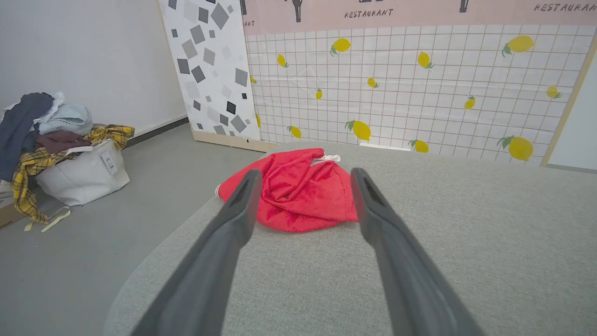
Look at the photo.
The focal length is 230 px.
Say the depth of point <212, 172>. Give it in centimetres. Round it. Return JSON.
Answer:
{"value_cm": 124}
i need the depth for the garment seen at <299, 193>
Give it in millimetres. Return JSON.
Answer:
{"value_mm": 339}
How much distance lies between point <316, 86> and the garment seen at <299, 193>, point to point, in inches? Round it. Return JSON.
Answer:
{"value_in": 32}
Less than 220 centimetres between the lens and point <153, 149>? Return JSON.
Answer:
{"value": true}
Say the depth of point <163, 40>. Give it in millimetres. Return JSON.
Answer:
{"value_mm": 1628}
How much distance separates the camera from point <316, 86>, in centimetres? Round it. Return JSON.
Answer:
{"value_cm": 104}
